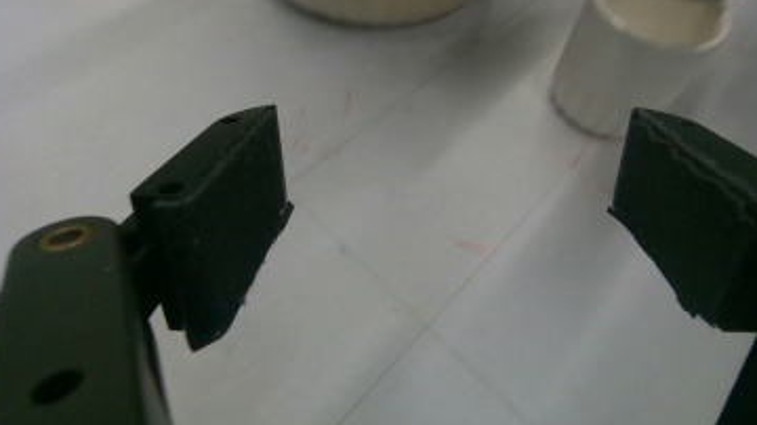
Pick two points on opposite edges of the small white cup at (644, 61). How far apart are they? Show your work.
True size ≈ 5.8 cm
Endpoints: (575, 29), (689, 83)
Size in the image = √((689 − 575)² + (83 − 29)²) = 126 px
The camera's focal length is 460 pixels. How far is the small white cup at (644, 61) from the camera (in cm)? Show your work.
Depth = focal length × true size ÷ size in the image = 460 × 5.8 ÷ 126 = 21.2 cm
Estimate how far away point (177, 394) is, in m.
0.167
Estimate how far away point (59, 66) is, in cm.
24.2
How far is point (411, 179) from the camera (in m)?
0.227
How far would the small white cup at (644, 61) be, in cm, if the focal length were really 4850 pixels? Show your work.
Depth = focal length × true size ÷ size in the image = 4850 × 5.8 ÷ 126 = 223.3 cm
